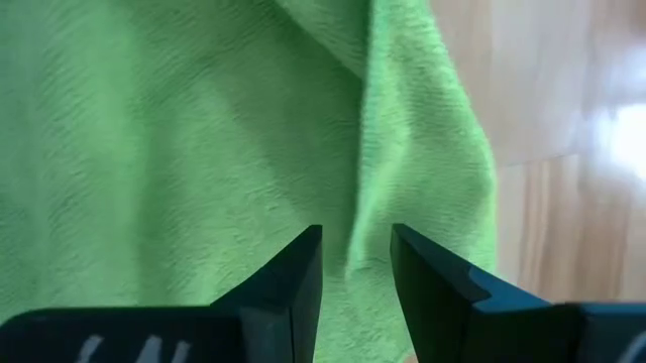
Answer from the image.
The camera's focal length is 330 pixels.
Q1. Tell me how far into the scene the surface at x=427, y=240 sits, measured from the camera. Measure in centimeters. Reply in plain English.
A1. From the lens, the surface at x=427, y=240 is about 9.1 cm away.

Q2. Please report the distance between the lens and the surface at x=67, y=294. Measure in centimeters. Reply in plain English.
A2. In this image, the depth of the surface at x=67, y=294 is roughly 12.9 cm.

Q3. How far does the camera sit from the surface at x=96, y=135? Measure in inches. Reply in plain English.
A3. The surface at x=96, y=135 sits 4.6 in from the camera.

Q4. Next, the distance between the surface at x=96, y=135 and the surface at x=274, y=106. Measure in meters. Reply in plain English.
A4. Going straight from the surface at x=96, y=135 to the surface at x=274, y=106 covers 0.064 m.

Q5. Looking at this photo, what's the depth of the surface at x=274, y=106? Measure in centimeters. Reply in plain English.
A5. The surface at x=274, y=106 is at a depth of 12.2 cm.

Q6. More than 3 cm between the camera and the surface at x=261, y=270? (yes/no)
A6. Yes

